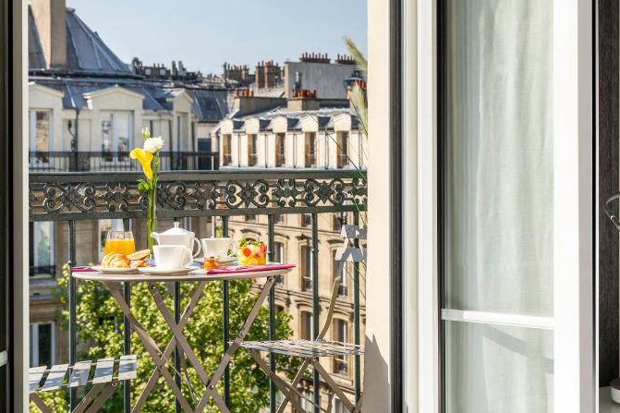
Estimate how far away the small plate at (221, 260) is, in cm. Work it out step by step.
Edge pixels: (192, 261), (237, 259)
Real span ≈ 19.4 cm
Span in pixels = √((237 − 192)² + (261 − 259)²) = 45 px
Focal length ≈ 840 px
Depth = focal length × real span ÷ span in pixels = 840 × 19.4 ÷ 45 = 362.1 cm
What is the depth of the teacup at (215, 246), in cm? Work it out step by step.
Edge pixels: (201, 246), (233, 246)
Real span ≈ 13.0 cm
Span in pixels = 233 − 201 = 32 px
Depth = focal length × real span ÷ span in pixels = 840 × 13.0 ÷ 32 = 341.2 cm
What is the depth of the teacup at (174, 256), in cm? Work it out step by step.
Edge pixels: (153, 258), (191, 258)
Real span ≈ 14.5 cm
Span in pixels = 191 − 153 = 38 px
Depth = focal length × real span ÷ span in pixels = 840 × 14.5 ÷ 38 = 320.5 cm
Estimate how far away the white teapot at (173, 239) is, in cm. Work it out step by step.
Edge pixels: (151, 234), (201, 249)
Real span ≈ 20.2 cm
Span in pixels = √((201 − 151)² + (249 − 234)²) = 52 px
Depth = focal length × real span ÷ span in pixels = 840 × 20.2 ÷ 52 = 326.3 cm
